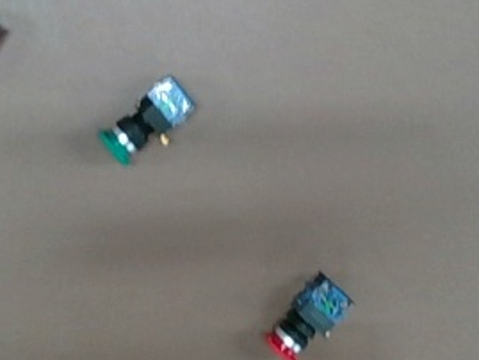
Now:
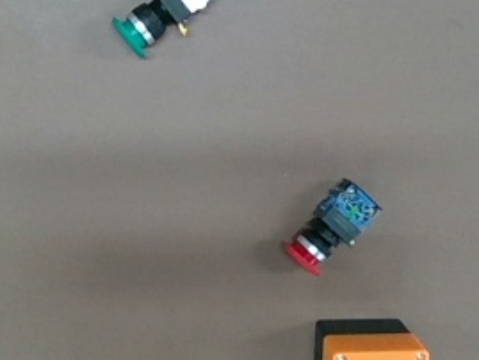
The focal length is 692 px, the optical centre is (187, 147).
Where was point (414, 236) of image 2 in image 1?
[386, 324]
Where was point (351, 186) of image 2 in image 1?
[326, 281]
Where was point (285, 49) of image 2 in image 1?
[262, 154]
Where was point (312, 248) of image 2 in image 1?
[288, 340]
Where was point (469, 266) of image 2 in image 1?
[438, 352]
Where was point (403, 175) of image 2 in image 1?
[375, 269]
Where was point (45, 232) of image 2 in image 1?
[36, 326]
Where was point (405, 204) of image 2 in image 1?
[377, 295]
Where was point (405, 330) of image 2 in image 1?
out of view
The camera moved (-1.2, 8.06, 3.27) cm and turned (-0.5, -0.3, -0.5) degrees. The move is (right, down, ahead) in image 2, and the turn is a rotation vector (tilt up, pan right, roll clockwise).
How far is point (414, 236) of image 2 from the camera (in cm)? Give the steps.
Match in image 1: (386, 324)
Lens distortion: small
Corrected for the turn = (386, 324) rotated by (0.5, 0.3, 0.5) degrees = (388, 320)
Shift in y = 320 - 236 = 84 px
Pixels from centre = 320 - 147 = 173 px
Depth = (focal length · move down - pixels from centre · move ahead) / shift = (692 · 8.06 - 173 · 3.27) / 84 = (5577.52 - 565.71) / 84 = 5011.81 / 84 = 59.7 cm
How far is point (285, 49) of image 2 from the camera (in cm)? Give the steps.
Match in image 1: (262, 154)
Lens distortion: small
Corrected for the turn = (262, 154) rotated by (0.5, 0.3, 0.5) degrees = (266, 149)
Shift in y = 149 - 49 = 100 px
Pixels from centre = 149 - 147 = 2 px
Depth = (focal length · move down - pixels from centre · move ahead) / shift = (692 · 8.06 - 2 · 3.27) / 100 = (5577.52 - 6.54) / 100 = 5570.98 / 100 = 55.7 cm
